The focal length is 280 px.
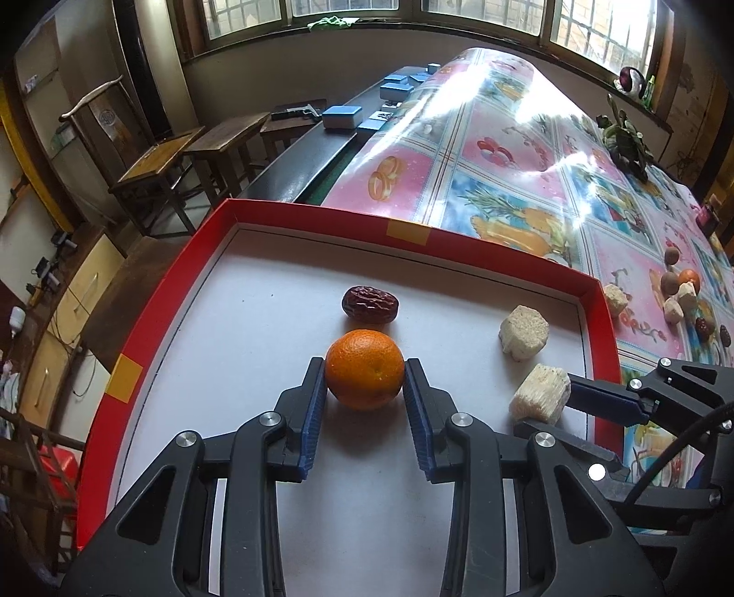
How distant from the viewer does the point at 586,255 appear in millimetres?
188

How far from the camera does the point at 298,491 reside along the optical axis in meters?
0.10

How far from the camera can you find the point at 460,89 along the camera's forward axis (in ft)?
0.91

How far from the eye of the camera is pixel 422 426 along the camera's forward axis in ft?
0.26

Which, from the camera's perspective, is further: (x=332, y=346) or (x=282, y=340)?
(x=282, y=340)

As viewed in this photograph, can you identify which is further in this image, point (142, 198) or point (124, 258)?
point (124, 258)

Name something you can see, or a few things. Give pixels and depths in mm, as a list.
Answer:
- glossy fruit-print cloth (496, 184): 231 mm
- orange (365, 368): 104 mm
- red-rimmed tray (174, 276): 141 mm
- dark red date (369, 304): 138 mm

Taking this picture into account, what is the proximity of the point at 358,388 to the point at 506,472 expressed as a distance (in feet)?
0.20

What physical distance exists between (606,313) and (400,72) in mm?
623

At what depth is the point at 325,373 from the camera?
110mm

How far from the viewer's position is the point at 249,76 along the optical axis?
3.506 feet

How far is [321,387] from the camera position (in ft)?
0.33

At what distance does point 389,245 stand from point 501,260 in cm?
7.0

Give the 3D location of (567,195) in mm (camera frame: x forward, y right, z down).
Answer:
(233, 222, -114)

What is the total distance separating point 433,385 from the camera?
0.428 feet

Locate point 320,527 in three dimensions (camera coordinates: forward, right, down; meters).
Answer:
(0.094, -0.019, 0.101)

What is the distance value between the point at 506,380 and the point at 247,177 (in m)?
1.54

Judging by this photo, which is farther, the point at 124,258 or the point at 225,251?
the point at 124,258
